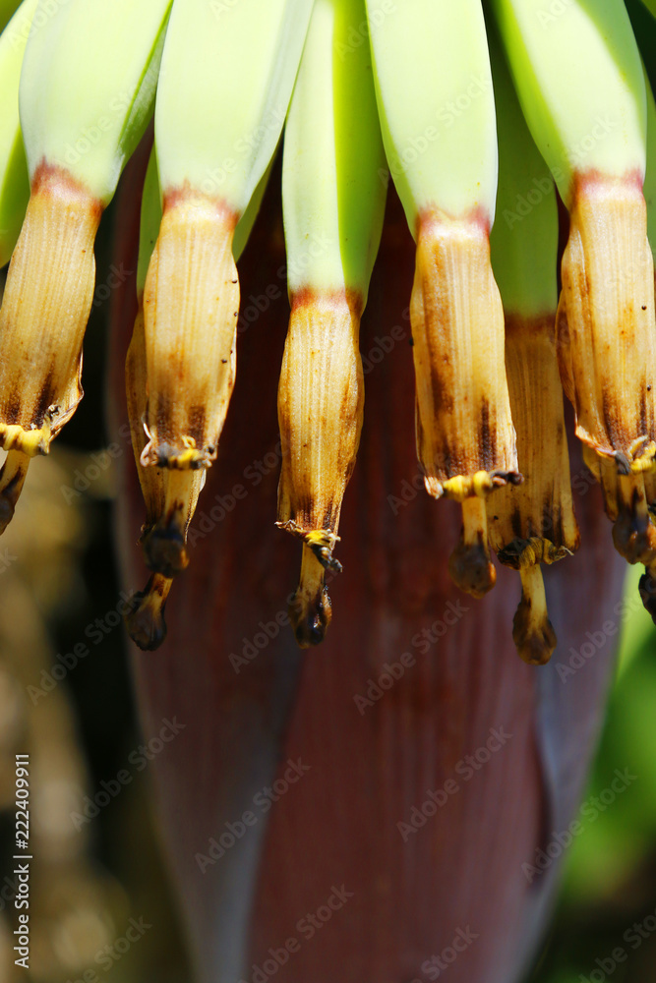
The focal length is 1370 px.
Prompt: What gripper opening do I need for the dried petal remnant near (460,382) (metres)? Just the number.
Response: 0.010

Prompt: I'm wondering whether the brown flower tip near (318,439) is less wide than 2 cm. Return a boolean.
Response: true

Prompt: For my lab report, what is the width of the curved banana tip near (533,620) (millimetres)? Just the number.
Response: 5

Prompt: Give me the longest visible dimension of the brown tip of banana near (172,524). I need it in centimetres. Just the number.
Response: 1.3

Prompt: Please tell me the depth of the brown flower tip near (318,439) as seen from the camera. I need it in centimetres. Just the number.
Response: 16.6

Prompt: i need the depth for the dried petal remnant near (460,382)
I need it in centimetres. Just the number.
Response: 16.0

